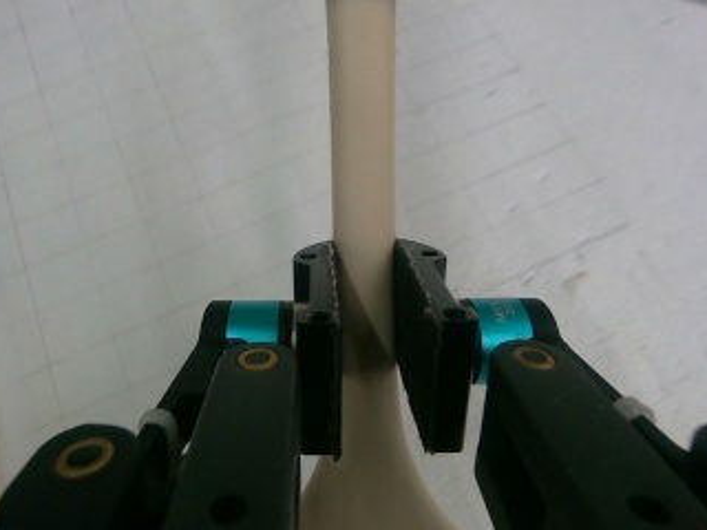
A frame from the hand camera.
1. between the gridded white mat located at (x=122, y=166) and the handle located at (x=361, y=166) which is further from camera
the gridded white mat
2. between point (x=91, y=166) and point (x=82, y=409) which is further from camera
point (x=91, y=166)
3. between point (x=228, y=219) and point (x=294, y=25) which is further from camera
point (x=294, y=25)
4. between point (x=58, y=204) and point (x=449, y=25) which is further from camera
point (x=449, y=25)
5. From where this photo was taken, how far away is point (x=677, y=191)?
about 19.1 cm
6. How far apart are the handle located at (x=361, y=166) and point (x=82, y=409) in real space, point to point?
about 13.1 cm
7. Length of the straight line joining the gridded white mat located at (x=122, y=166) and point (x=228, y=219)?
about 5.1 cm
